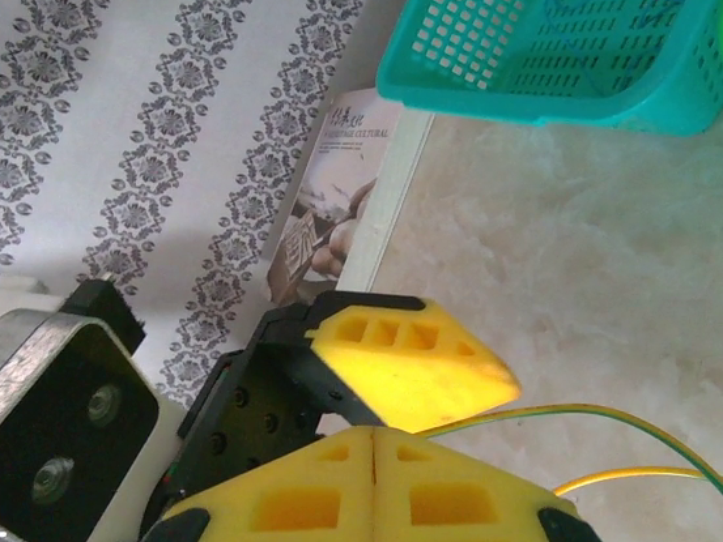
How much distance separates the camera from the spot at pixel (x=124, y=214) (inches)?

Around 23.9in.

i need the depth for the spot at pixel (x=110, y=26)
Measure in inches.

Somewhere near 21.5in.

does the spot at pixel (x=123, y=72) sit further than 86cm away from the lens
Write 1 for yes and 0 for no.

0

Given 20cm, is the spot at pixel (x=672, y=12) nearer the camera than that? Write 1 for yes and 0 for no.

0

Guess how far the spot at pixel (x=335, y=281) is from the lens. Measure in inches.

Somewhere near 20.2in.

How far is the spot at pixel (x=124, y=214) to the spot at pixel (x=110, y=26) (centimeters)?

Roughly 20.6cm.

